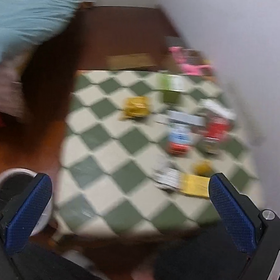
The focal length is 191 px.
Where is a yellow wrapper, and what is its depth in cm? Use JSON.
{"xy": [137, 107], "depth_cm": 54.4}
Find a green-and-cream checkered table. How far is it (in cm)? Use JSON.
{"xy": [97, 132], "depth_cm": 52.9}
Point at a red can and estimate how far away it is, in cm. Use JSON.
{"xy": [216, 130], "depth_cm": 49.1}
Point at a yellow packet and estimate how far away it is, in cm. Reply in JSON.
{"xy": [196, 186], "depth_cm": 43.5}
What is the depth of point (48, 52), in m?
1.475
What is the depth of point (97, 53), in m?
1.511
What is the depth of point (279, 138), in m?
0.633
